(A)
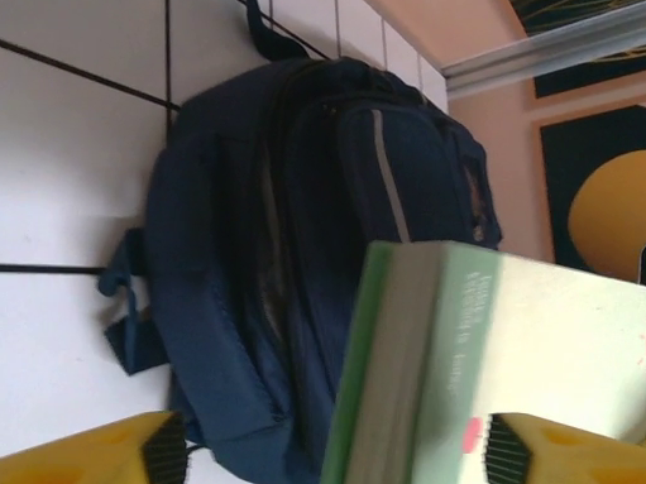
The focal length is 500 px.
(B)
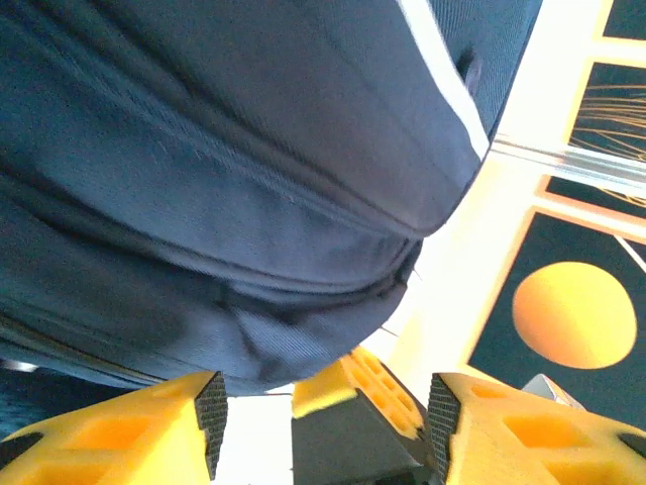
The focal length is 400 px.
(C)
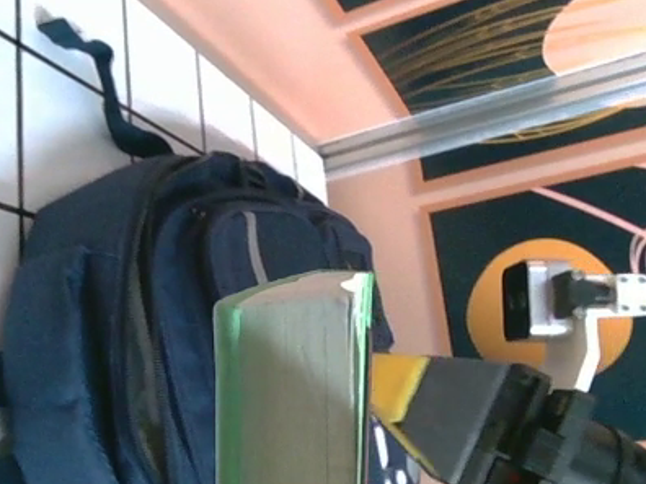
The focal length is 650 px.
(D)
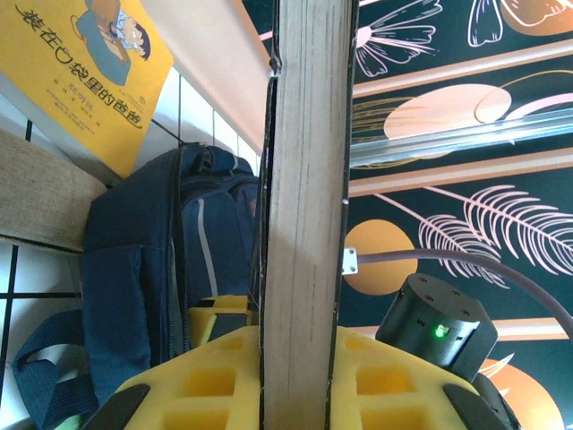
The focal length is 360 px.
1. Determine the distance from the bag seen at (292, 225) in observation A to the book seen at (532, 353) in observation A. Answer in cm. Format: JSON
{"answer_cm": 16.3}
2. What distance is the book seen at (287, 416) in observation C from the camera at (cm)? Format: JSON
{"answer_cm": 5.7}
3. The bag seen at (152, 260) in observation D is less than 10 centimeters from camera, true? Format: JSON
{"answer": false}
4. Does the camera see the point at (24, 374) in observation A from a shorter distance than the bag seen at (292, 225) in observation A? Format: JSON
{"answer": true}
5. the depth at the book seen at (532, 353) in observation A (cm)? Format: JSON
{"answer_cm": 11.4}
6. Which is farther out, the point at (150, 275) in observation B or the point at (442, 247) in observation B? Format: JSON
{"answer": "point at (442, 247) in observation B"}
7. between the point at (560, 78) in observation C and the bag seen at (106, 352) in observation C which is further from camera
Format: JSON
{"answer": "point at (560, 78) in observation C"}
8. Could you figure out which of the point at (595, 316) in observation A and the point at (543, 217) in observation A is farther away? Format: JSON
{"answer": "point at (543, 217) in observation A"}
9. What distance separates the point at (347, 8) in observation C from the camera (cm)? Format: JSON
{"answer_cm": 61.8}
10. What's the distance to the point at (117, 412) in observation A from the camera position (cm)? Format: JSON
{"answer_cm": 24.6}
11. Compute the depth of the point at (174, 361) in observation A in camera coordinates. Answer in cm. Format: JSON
{"answer_cm": 23.7}
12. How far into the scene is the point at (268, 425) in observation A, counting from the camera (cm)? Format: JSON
{"answer_cm": 24.9}
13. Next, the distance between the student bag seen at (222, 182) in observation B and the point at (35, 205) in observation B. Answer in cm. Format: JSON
{"answer_cm": 4.1}
